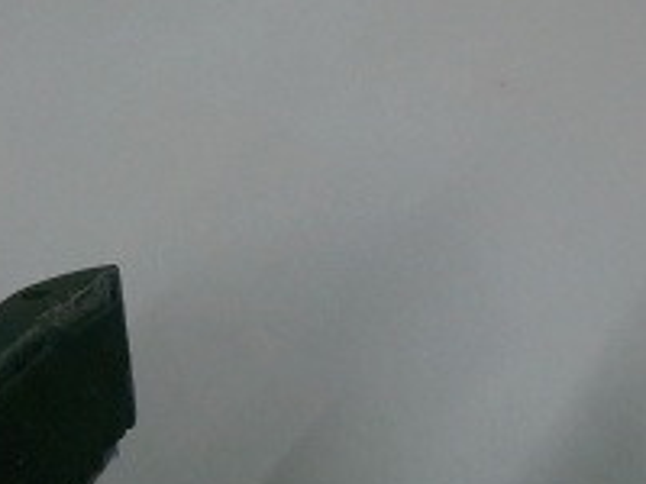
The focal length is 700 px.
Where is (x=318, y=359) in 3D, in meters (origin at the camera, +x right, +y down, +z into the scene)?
(-0.001, 0.024, 0.141)

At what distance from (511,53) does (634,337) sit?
9.2cm

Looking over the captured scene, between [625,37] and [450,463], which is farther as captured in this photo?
[625,37]

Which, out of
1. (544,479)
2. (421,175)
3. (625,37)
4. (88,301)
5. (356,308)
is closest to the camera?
(88,301)

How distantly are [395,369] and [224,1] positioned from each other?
0.125 m

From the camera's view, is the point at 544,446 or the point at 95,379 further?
the point at 544,446

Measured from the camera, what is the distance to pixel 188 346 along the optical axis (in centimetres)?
14.4

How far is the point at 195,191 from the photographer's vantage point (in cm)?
16.7

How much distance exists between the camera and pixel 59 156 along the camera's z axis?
175 millimetres

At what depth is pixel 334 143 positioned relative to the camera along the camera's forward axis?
175 mm

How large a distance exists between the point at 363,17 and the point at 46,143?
92mm

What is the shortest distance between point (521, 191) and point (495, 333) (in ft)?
0.130

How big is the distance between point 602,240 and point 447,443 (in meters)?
0.062

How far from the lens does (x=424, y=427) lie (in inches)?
5.21

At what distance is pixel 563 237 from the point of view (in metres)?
0.157

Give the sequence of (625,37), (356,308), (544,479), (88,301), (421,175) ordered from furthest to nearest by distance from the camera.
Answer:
1. (625,37)
2. (421,175)
3. (356,308)
4. (544,479)
5. (88,301)

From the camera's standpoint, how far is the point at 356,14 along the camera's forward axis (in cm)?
20.5

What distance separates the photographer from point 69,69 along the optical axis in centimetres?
19.3

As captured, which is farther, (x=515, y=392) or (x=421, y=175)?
(x=421, y=175)

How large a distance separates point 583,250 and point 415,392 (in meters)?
0.053

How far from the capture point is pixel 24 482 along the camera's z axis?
71 millimetres

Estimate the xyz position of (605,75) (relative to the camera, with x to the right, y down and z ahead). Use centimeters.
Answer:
(7.9, -4.7, 18.8)

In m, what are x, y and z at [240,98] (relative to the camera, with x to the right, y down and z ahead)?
(-0.021, -0.037, 0.185)
